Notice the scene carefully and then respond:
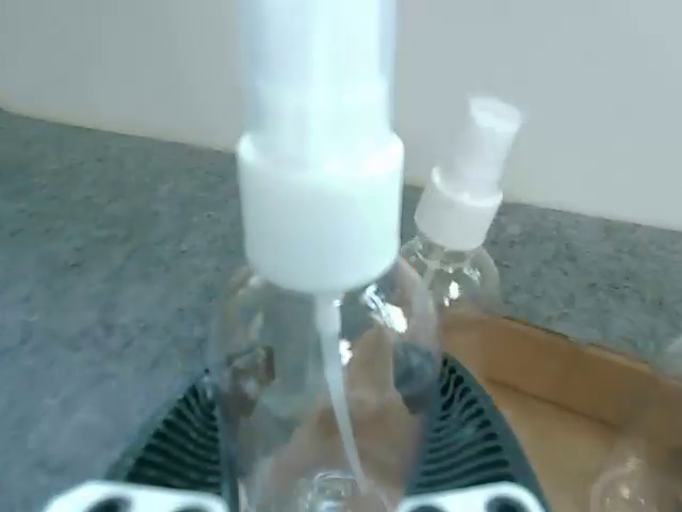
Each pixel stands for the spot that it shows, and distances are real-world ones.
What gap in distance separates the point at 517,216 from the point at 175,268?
0.227 metres

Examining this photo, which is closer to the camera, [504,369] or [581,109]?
[504,369]

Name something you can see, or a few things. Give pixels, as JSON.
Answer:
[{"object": "clear held bottle", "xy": [321, 362]}, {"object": "white spray cap", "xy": [321, 203]}]

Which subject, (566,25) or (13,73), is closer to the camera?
(566,25)

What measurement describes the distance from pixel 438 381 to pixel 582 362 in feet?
0.405

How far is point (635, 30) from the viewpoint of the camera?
25.5cm

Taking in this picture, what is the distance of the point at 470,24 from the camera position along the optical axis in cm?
28.4

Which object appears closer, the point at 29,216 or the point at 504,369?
the point at 504,369

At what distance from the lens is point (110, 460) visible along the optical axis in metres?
0.215

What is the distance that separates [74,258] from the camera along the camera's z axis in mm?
322

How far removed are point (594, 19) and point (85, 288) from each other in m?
0.333

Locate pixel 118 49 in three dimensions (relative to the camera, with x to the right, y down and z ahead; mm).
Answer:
(-193, -171, 397)

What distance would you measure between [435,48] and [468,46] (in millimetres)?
21

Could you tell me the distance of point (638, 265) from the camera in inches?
11.13

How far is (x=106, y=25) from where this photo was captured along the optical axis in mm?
388

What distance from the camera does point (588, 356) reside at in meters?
0.195

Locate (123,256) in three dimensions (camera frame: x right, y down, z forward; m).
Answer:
(-0.153, 0.000, 0.321)

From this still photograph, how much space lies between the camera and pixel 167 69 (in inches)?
15.42
